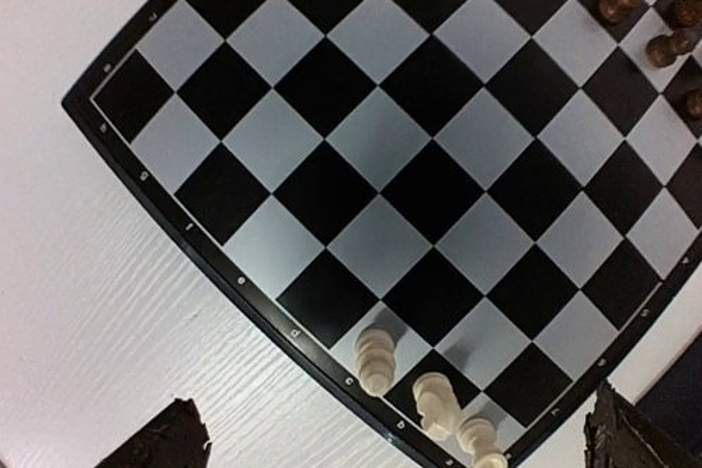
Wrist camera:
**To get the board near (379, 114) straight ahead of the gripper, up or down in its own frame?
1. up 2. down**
1

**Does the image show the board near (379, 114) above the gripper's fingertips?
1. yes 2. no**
1

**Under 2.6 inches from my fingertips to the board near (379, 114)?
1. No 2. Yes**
1

